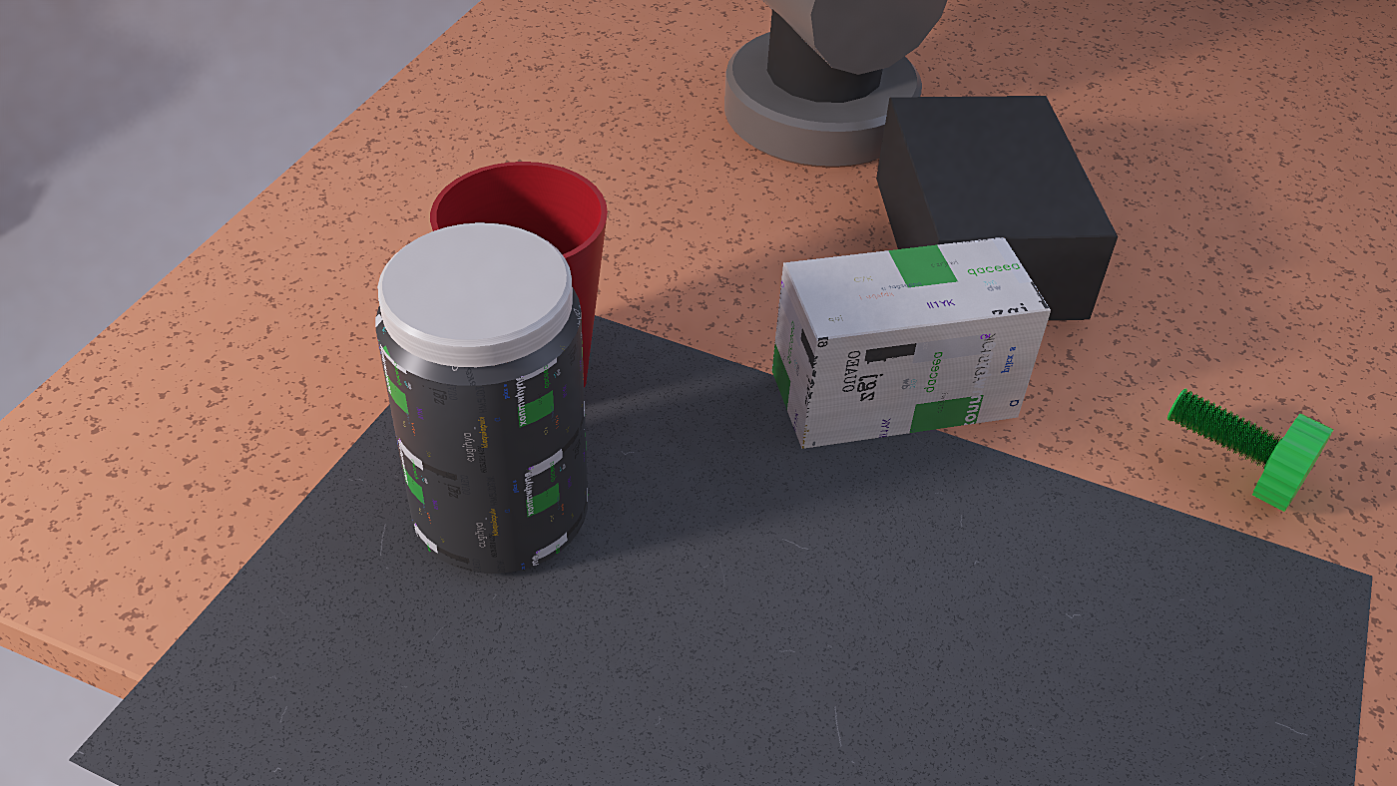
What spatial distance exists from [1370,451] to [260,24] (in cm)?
220.5

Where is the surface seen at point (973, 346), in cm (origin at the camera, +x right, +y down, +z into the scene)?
(13.9, -2.4, 64.3)

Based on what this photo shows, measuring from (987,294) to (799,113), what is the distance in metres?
0.25

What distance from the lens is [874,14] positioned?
2.589ft

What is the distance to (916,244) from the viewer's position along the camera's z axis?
74.9cm

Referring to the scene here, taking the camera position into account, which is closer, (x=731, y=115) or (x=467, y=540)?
(x=467, y=540)

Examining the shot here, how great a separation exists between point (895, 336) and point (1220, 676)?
21.7cm

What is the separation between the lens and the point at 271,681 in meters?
0.56

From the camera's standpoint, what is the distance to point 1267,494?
637 millimetres

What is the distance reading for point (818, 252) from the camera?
2.592 ft

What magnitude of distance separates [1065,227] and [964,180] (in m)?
0.07

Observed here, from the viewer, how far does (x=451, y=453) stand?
0.54 metres

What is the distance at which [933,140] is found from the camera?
770 mm

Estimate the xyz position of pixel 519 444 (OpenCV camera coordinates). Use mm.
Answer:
(-76, 22, 541)

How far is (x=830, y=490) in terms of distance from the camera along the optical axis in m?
0.65

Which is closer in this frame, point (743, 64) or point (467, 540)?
point (467, 540)

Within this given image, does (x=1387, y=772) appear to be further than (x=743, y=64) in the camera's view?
No
